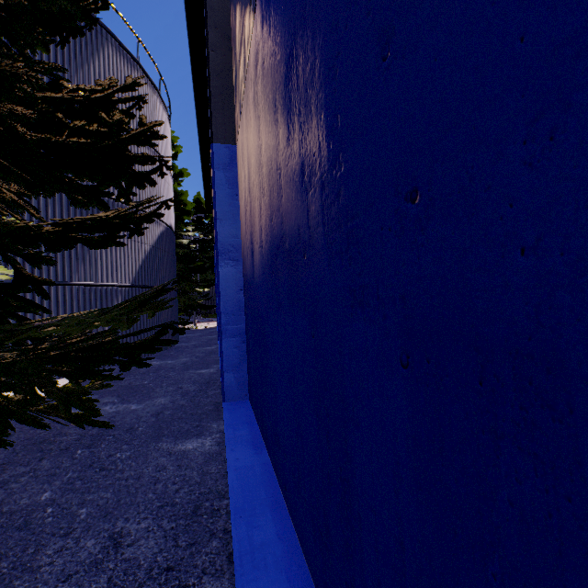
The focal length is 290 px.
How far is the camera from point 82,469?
359 cm

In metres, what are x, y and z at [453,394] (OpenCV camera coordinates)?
(0.39, 0.24, 0.71)

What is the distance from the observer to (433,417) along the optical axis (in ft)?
2.58

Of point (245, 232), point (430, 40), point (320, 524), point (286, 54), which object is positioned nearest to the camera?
point (430, 40)

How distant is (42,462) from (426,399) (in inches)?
200

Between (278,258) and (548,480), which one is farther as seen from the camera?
(278,258)

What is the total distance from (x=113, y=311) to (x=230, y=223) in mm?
4107

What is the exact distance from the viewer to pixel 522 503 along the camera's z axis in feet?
1.84

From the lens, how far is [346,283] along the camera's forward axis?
1262 millimetres

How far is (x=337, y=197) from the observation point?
131cm

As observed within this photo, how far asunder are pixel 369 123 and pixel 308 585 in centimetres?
269

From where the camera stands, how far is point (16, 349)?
111cm

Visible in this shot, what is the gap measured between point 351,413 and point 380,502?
321mm

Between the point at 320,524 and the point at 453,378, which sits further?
the point at 320,524

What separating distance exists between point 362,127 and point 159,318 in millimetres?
13322

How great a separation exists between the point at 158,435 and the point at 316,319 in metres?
4.04

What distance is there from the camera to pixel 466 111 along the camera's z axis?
2.11 feet

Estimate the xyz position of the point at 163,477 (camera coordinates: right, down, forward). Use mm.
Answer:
(-1480, 2087, 3348)

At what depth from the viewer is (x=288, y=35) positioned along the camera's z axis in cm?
197

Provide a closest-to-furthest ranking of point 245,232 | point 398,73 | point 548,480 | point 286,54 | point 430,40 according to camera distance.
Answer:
point 548,480 < point 430,40 < point 398,73 < point 286,54 < point 245,232

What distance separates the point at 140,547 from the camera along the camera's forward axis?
239cm

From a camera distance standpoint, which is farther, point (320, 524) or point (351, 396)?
point (320, 524)

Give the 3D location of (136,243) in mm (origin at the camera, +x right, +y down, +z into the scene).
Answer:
(-6151, -1955, 11477)
